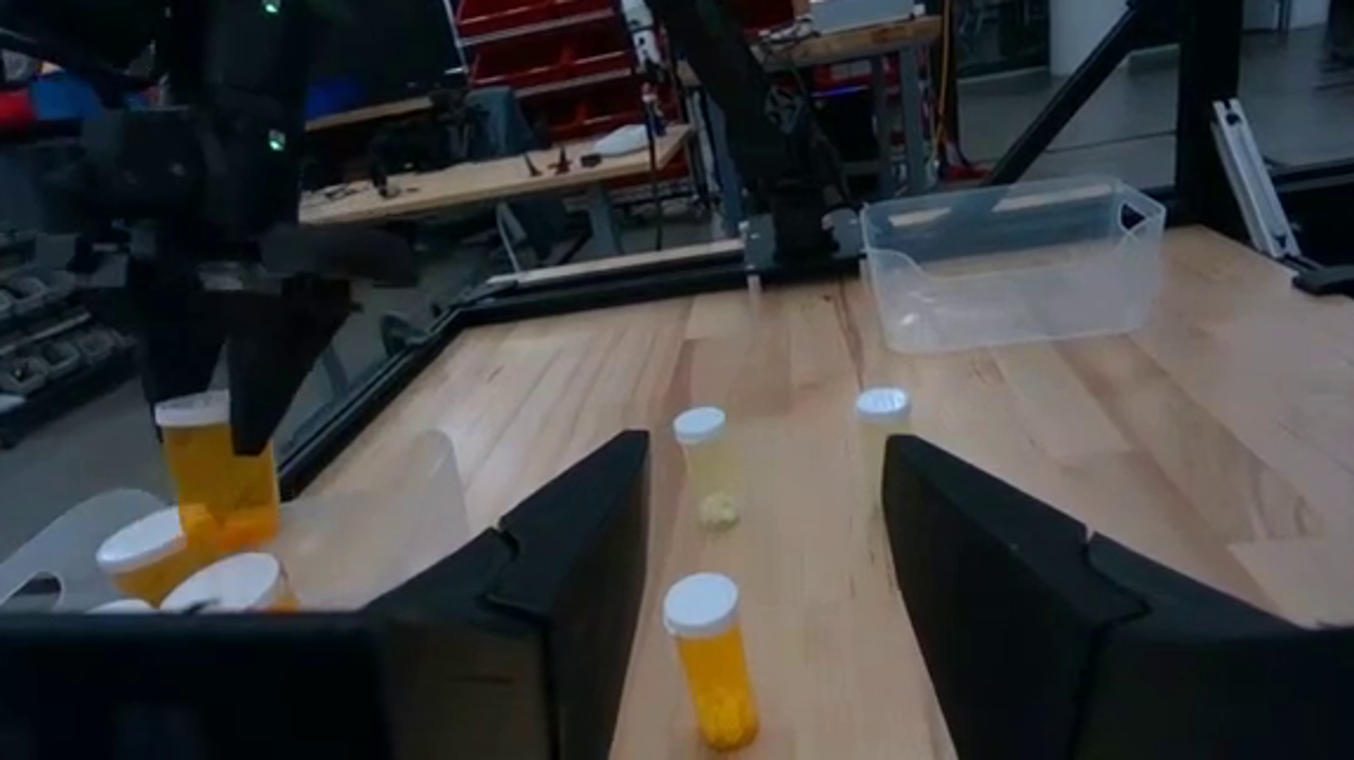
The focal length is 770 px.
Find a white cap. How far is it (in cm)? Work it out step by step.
Position in the image: (702, 594)
Edges: (665, 604), (735, 604)
Size in the image = 735 − 665 = 70 px
Real size ≈ 2.5 cm
Distance from the camera = focal length × real size ÷ size in the image = 770 × 2.5 ÷ 70 = 27.5 cm
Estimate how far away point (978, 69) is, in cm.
501.1
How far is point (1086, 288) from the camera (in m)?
0.525
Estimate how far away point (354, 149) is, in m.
3.548
